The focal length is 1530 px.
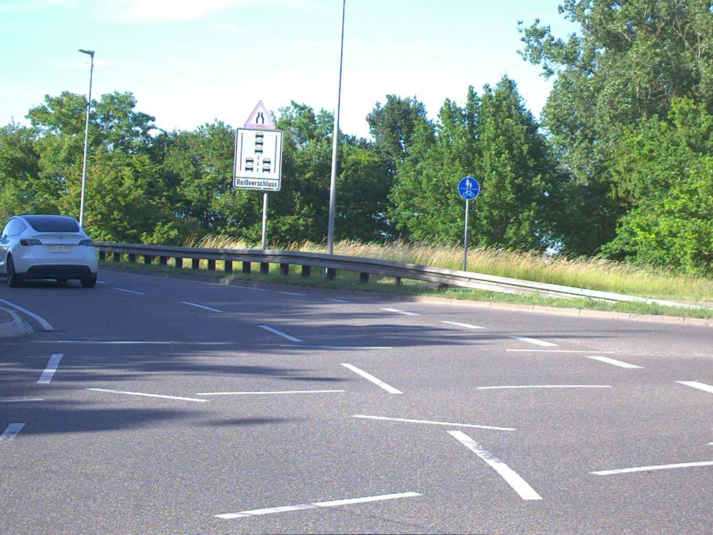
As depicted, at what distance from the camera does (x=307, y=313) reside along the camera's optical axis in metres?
26.9

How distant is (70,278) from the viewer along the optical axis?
33720mm

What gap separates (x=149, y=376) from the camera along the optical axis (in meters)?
15.9

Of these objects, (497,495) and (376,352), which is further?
(376,352)

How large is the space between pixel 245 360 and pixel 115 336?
3.56 meters

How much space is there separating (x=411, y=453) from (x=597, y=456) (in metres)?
1.36

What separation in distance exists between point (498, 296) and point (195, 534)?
2220cm

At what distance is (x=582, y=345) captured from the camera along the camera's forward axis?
859 inches

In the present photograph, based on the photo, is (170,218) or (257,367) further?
(170,218)

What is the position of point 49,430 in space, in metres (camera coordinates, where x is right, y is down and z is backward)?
(-2.39, 1.26, -11.89)

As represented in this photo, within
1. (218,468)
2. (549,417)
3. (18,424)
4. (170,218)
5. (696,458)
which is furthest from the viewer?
(170,218)

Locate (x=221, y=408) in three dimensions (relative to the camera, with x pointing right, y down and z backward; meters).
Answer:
(-1.20, 1.25, -13.59)

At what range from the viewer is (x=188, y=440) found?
11.4 metres

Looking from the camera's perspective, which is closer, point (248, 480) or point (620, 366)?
point (248, 480)

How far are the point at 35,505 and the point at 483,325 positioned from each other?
1659 cm

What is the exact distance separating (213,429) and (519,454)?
2559 millimetres

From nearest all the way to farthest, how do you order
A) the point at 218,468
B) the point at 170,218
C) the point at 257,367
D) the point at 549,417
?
the point at 218,468, the point at 549,417, the point at 257,367, the point at 170,218

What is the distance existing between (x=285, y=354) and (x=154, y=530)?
10.9m

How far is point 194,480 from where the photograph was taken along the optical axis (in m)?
9.70

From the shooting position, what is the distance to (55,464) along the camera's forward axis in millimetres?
10197

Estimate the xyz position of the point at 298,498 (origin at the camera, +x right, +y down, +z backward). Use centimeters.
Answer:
(-35, 137, -917)

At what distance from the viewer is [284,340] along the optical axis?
2114 cm

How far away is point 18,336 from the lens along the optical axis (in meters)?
20.0
